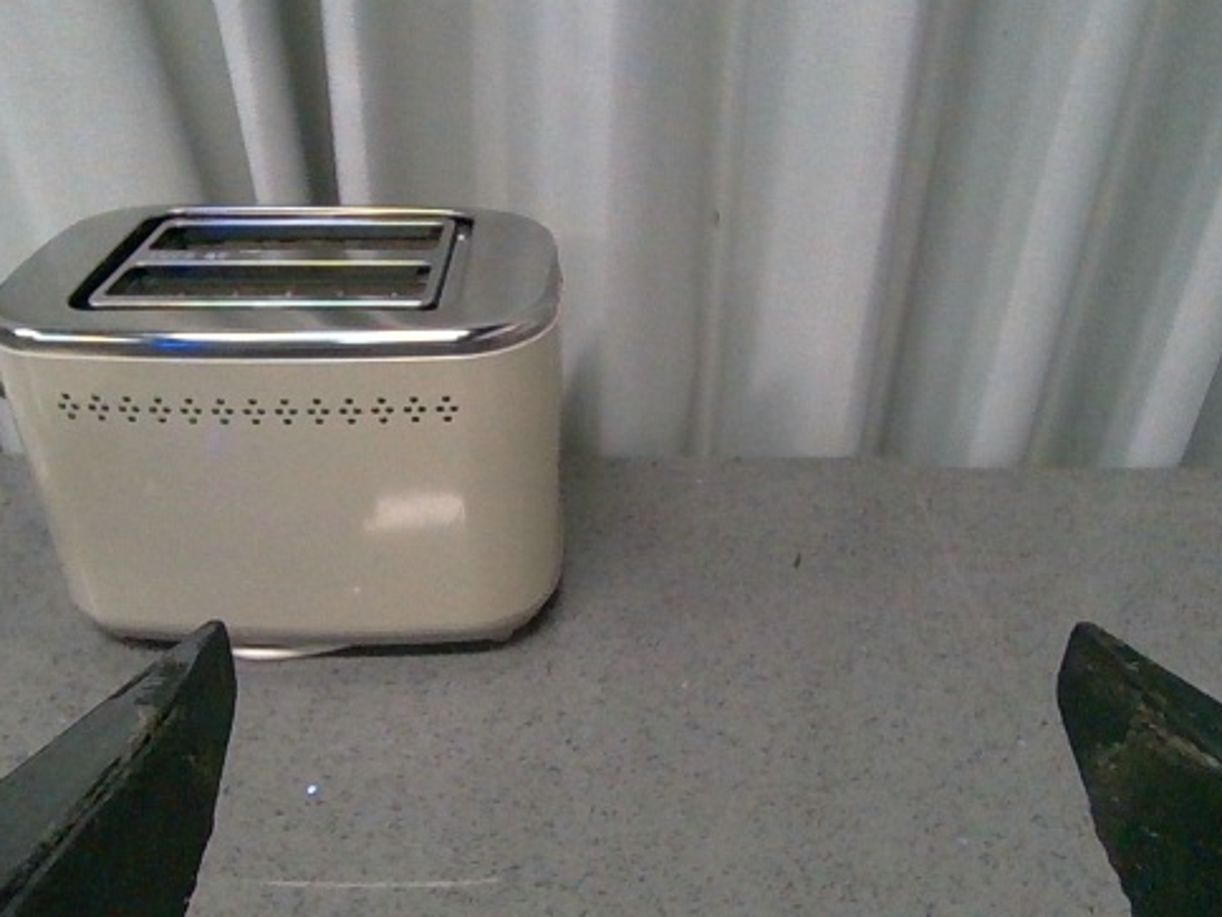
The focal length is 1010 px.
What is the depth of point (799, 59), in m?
0.560
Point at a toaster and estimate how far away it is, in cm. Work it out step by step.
Location: (286, 413)
Endpoints: (21, 430), (559, 430)
Span in the image = 559 - 21 = 538 px
Actual span: about 23.7 cm
Distance from the camera = focal length * actual span / span in the image = 1010 * 23.7 / 538 = 44.5 cm
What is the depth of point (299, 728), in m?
0.463
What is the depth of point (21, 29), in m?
0.528
